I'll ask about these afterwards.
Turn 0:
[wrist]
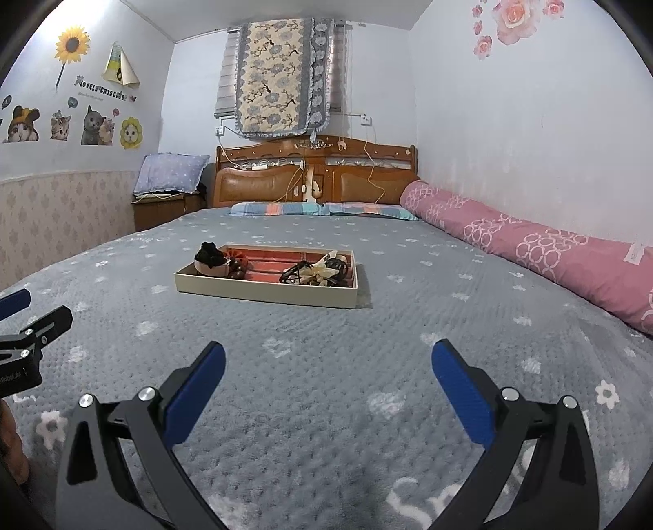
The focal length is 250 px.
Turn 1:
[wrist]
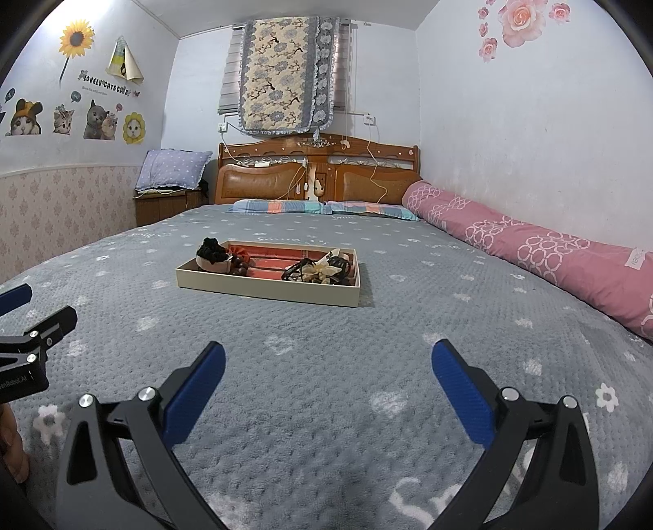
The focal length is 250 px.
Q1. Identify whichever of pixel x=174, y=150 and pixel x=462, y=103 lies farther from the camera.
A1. pixel x=174, y=150

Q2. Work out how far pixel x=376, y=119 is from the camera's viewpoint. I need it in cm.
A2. 193 cm

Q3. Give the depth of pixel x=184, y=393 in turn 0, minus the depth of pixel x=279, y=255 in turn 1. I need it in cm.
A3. -55 cm

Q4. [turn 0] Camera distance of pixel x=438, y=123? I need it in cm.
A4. 154 cm

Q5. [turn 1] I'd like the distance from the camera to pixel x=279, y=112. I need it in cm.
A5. 183 cm

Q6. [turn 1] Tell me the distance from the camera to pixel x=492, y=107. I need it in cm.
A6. 92 cm

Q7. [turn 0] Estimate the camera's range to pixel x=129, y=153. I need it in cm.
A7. 148 cm

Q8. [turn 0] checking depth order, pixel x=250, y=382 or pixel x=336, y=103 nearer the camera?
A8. pixel x=250, y=382

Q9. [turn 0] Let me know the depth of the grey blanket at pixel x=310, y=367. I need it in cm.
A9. 25 cm

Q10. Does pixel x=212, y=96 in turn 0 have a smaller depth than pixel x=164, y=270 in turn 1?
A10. no

